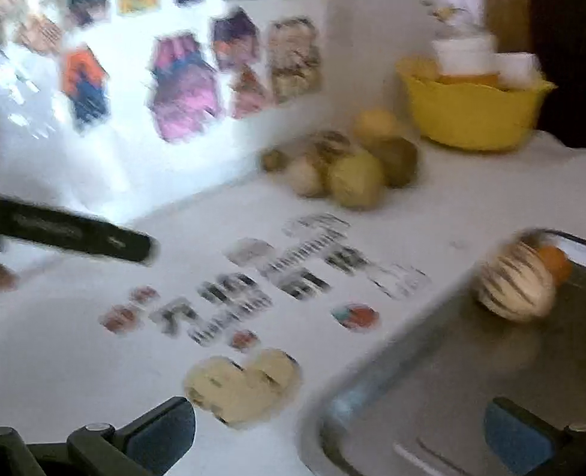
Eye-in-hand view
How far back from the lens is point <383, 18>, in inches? 22.8 in from the camera.
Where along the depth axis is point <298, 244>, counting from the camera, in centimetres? Maybe 40.5 cm.
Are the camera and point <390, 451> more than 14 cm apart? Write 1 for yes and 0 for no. 1
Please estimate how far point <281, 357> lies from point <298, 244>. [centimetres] roughly 13.9 cm
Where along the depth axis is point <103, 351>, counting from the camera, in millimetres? Approximately 306 mm.
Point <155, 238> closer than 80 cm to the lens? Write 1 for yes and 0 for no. 1
